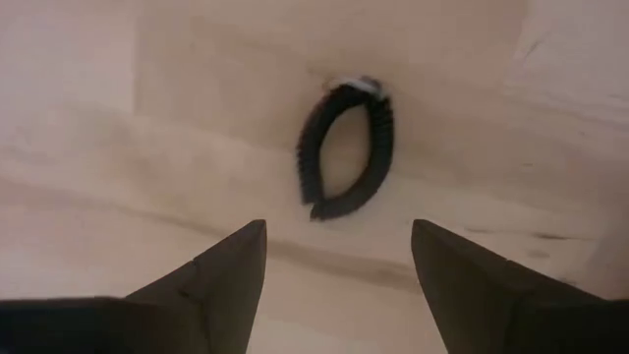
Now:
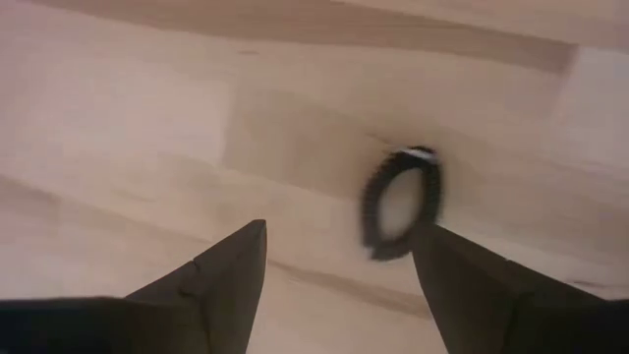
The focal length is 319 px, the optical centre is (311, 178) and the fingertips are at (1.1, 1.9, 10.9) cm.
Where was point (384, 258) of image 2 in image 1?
[327, 217]
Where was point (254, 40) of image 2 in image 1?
out of view
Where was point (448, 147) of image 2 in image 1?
[397, 80]
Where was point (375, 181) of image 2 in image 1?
[314, 124]
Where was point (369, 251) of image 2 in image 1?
[309, 209]
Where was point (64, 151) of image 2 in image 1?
out of view
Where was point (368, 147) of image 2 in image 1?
[304, 82]
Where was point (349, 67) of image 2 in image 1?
out of view
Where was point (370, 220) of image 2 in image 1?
[310, 174]
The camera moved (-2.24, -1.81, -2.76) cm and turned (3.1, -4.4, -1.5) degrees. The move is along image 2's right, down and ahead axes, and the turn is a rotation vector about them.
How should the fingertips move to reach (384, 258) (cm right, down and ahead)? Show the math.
Match in image 1: (327, 217)
Lens distortion: small
With the camera's turn undone = (327, 217) rotated by (-3.1, 4.4, 1.5) degrees = (351, 236)
Shift in x = 351 - 384 = -33 px
Pixels from centre = 351 - 311 = 40 px
Depth = (focal length * move right - pixels from centre * move ahead) / shift = (319 * (-2.24) - 40 * (-2.76)) / (-33) = (-714.56 - (-110.4)) / (-33) = -604.16 / (-33) = 18.3 cm
Right of the camera = (x - centre x) * depth / focal length = (384 - 311) * 18.3 / 319 = 4.2 cm
Down from the camera = (y - centre y) * depth / focal length = (258 - 178) * 18.3 / 319 = 4.6 cm
From the fingertips = (right, down, depth) - fingertips = (4.2, 4.6, 18.3) - (1.1, 1.9, 10.9) = (3.1, 2.7, 7.4) cm
Would closing now pinch that exact spot? no
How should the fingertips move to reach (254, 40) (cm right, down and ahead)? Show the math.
Match in image 1: out of view, so can't triangulate
Depth ~ 17.0 cm
Right of the camera = (x - centre x) * depth / focal length = (254 - 311) * 17.0 / 319 = -3.0 cm
Down from the camera = (y - centre y) * depth / focal length = (40 - 178) * 17.0 / 319 = -7.4 cm
From the fingertips = (right, down, depth) - fingertips = (-3.0, -7.4, 17.0) - (1.1, 1.9, 10.9) = (-4.1, -9.3, 6.1) cm
Would closing now pinch that exact spot? no
